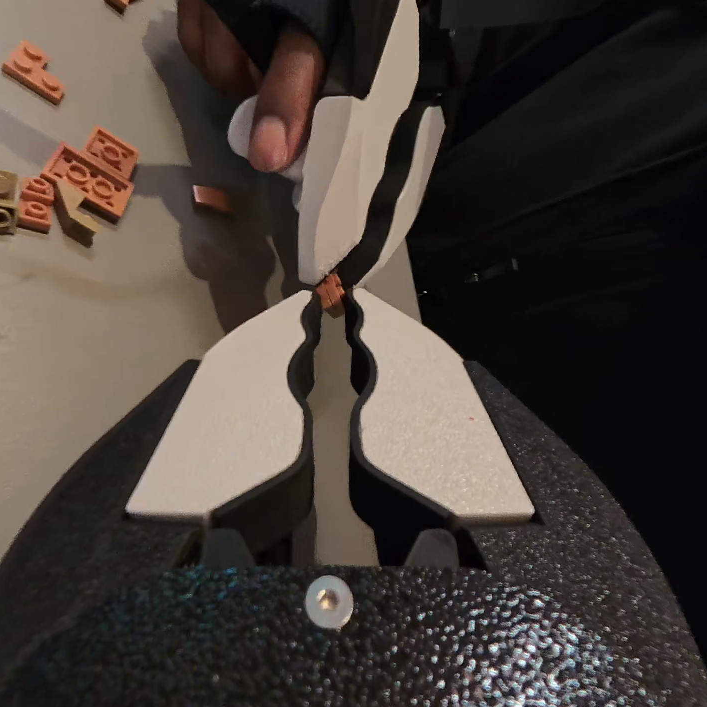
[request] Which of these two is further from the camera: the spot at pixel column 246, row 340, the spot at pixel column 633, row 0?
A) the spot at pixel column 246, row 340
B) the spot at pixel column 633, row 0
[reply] B
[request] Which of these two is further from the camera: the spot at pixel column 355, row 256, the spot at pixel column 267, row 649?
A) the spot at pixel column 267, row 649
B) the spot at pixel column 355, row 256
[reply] B
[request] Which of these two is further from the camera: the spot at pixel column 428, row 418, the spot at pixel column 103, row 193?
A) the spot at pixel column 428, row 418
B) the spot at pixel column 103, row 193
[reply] B
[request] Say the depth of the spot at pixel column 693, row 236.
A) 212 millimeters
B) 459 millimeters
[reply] A
